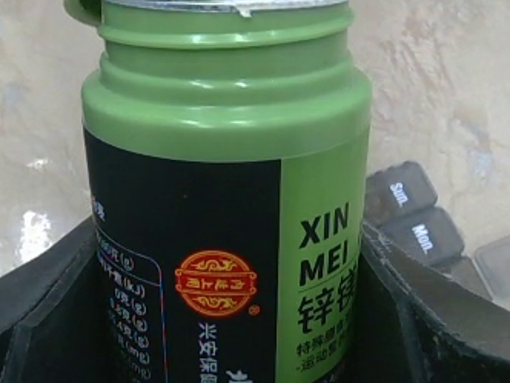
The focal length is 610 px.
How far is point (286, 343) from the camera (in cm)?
9.7
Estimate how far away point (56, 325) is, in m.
0.086
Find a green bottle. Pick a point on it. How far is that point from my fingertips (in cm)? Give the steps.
Where the fingertips would meet: pixel (230, 220), depth ≈ 14.9 cm
Green bottle: pixel (229, 103), depth ≈ 8.5 cm
Ahead = object depth - fingertip depth = 8.5 - 14.9 = -6.4 cm
Right of the fingertips ≈ 0.0 cm
Down from the fingertips ≈ -2.4 cm
Total distance = sqrt(ahead^2 + right^2 + down^2) = sqrt((-6.4)^2 + 0.0^2 + (-2.4)^2) = 6.8 cm
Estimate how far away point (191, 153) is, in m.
0.085
